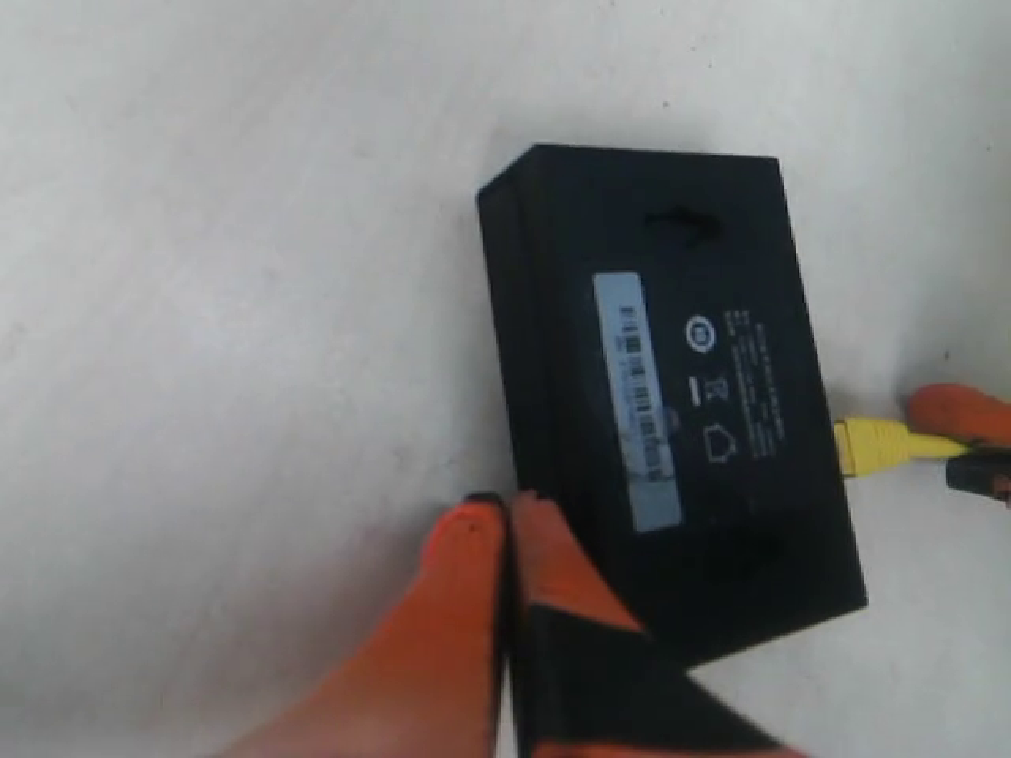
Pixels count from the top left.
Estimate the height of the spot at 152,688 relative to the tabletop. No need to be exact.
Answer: Approximately 0 centimeters.
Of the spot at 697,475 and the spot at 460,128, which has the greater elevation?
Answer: The spot at 697,475.
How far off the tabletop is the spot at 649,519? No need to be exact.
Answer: Approximately 2 centimeters.
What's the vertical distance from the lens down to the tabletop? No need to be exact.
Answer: Approximately 12 centimeters.
